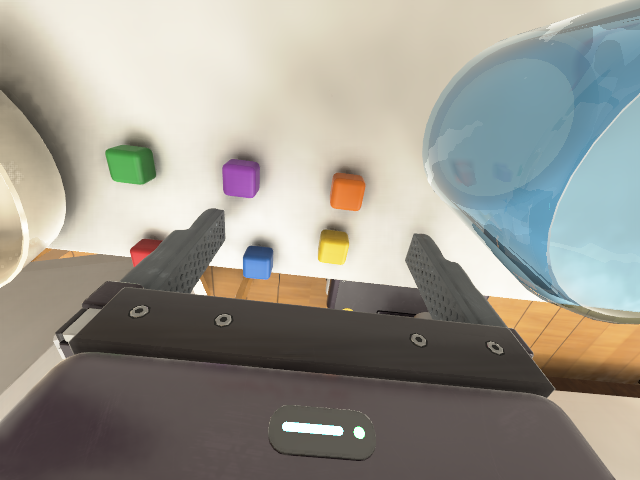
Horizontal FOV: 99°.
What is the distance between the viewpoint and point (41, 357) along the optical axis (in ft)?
1.08

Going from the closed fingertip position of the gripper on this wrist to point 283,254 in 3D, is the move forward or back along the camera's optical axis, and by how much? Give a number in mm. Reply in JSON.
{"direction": "forward", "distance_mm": 24}

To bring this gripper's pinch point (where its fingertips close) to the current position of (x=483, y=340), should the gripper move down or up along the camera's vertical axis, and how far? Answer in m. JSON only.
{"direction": "down", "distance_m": 0.030}

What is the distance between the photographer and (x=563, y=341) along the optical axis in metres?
1.33

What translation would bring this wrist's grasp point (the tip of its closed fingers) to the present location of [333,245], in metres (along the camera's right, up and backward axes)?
(0.009, -0.006, -0.001)

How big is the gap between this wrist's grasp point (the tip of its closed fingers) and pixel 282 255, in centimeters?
3.7

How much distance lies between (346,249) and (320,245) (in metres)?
0.02

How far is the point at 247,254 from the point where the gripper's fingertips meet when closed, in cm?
4.7

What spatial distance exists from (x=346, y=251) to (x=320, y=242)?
17 millimetres

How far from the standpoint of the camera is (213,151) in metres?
0.15

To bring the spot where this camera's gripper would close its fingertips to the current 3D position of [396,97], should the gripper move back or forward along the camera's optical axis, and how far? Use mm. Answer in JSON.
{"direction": "back", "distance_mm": 24}

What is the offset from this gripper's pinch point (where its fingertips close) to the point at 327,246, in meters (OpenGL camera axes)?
(0.005, -0.006, -0.002)

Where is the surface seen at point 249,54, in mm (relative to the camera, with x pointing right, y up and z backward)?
(-34, 90, -132)

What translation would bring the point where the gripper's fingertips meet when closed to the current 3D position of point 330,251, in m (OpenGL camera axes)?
(0.007, -0.009, -0.003)

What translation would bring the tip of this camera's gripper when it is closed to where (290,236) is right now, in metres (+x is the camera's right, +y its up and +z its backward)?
(-0.019, 0.000, -0.017)

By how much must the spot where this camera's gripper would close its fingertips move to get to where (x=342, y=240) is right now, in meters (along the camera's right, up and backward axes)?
(0.015, -0.003, -0.002)

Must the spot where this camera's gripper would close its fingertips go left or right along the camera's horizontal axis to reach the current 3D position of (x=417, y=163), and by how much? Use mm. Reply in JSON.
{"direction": "right", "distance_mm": 57}

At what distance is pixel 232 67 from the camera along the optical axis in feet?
0.44

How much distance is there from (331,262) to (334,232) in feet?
0.06

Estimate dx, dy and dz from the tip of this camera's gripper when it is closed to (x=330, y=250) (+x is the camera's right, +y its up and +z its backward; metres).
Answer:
(0.007, -0.009, -0.003)
